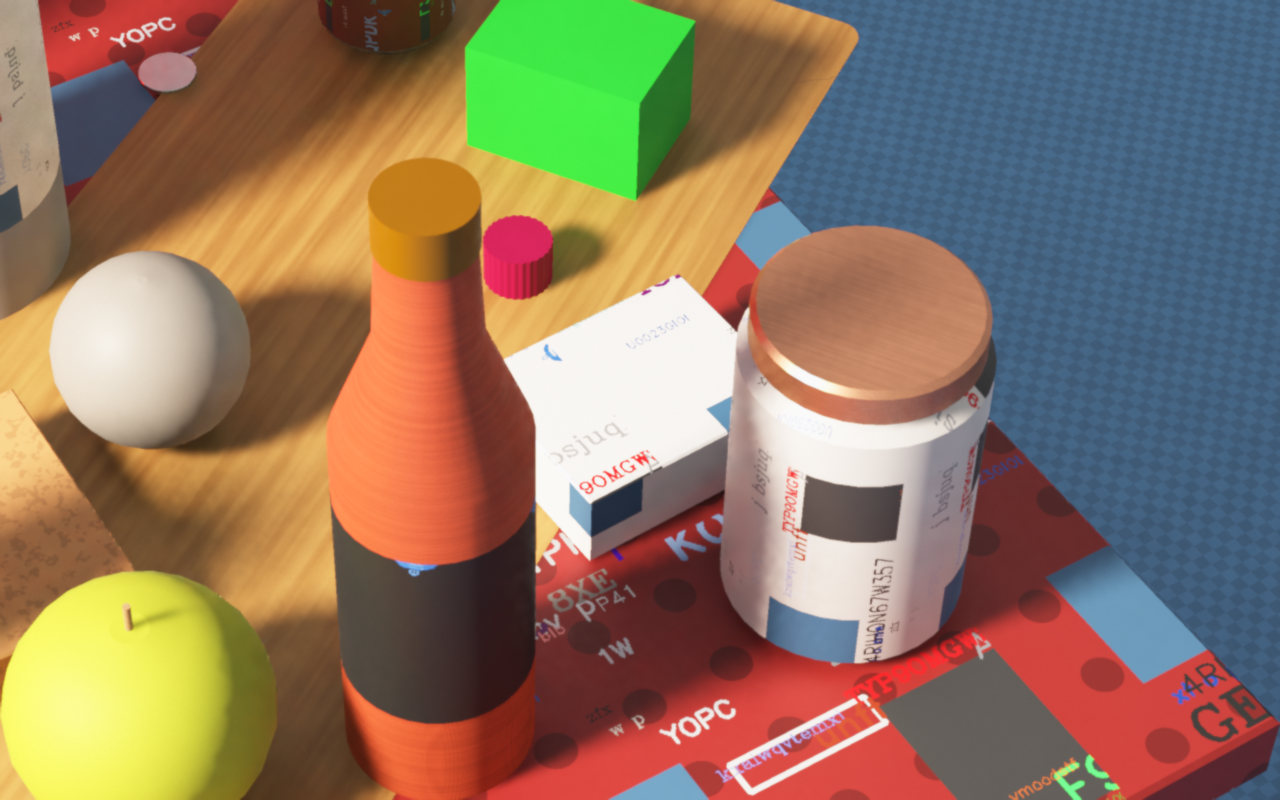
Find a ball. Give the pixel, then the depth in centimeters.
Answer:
(150, 350), 104.6 centimeters

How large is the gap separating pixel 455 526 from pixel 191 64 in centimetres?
38.0

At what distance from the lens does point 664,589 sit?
105.9 cm

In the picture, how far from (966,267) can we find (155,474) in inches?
11.46

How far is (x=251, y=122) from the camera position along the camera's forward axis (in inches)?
47.50

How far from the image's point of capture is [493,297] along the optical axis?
1148 millimetres

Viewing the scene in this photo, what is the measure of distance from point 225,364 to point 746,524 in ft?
0.605

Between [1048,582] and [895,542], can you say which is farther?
[1048,582]

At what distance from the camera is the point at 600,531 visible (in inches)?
41.64

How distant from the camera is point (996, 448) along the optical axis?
1.106 meters

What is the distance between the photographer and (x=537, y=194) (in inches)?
46.62

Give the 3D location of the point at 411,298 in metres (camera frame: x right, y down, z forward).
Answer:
(-0.061, -0.027, 0.857)

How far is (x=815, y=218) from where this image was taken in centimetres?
224.9

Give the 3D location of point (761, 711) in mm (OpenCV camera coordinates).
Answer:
(39, 99, 1026)

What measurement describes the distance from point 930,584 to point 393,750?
0.583ft

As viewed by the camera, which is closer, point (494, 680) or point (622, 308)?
point (494, 680)

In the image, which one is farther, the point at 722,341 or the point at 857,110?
the point at 857,110

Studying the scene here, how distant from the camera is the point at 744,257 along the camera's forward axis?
1.166 metres

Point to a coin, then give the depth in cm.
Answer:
(167, 73), 122.1 cm
